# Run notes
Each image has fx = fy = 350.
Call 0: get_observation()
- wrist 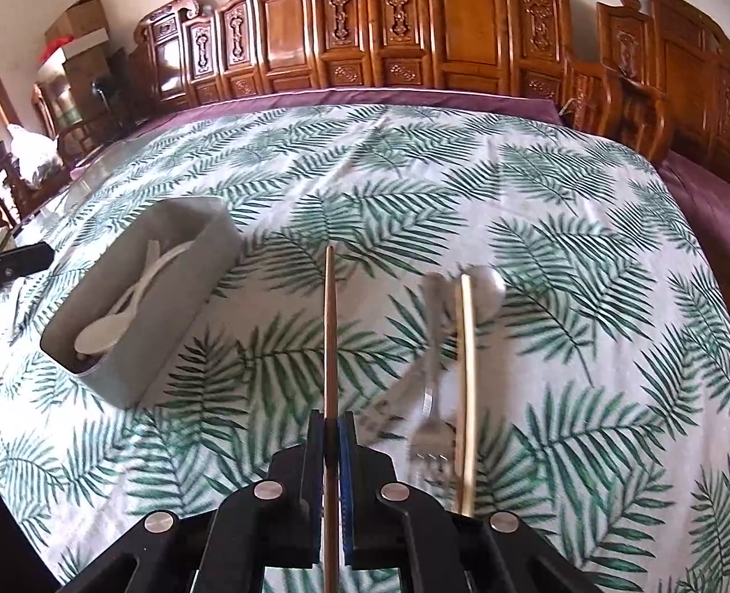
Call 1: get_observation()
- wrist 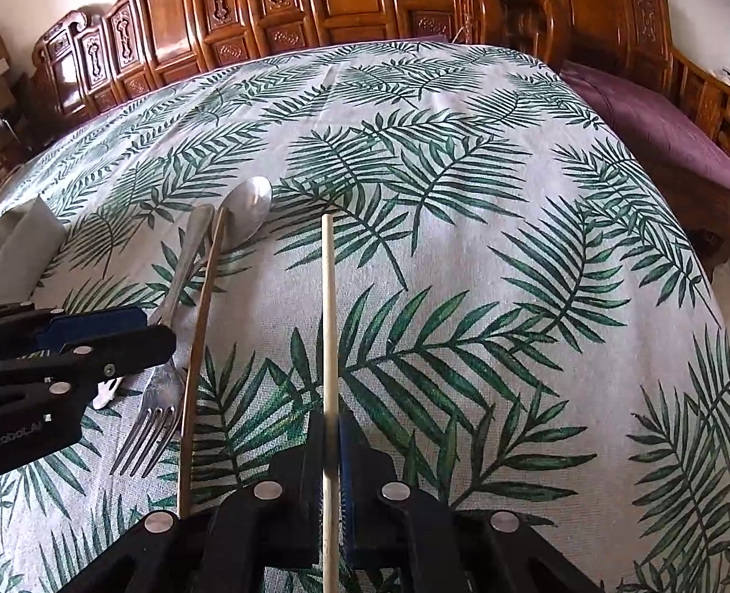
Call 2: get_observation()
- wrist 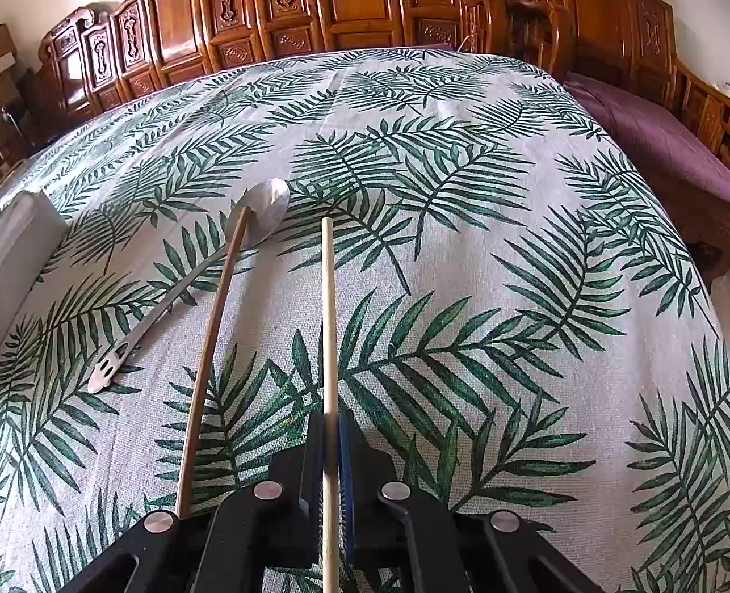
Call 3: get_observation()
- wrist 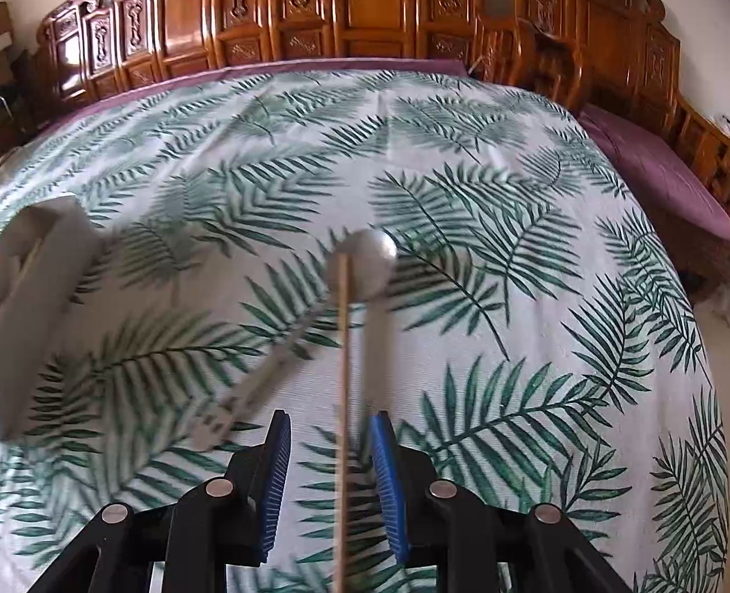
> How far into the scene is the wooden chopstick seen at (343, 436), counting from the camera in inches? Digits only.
6.0
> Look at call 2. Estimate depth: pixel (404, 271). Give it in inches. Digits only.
6.8
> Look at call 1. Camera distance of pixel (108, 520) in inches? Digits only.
4.0
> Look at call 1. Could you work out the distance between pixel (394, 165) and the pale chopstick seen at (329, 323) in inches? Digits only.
5.4
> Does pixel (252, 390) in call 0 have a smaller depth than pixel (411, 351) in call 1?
nope
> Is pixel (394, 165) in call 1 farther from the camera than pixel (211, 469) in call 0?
yep
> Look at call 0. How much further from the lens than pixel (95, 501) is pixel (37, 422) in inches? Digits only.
1.8
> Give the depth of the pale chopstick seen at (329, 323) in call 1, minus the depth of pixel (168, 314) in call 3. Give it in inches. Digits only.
-2.2
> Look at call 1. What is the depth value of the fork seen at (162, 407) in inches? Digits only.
5.3
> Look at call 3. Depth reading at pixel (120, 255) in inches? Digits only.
9.3
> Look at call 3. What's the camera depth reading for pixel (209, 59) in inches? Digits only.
39.7
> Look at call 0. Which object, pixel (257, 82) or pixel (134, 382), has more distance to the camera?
pixel (257, 82)
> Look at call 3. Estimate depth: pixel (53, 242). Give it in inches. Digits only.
7.3
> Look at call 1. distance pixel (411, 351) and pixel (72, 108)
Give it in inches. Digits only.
80.3
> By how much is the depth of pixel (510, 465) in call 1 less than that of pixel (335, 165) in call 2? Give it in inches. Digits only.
5.2
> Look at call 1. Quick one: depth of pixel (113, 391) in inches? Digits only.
5.5
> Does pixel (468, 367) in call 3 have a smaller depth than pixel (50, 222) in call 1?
yep
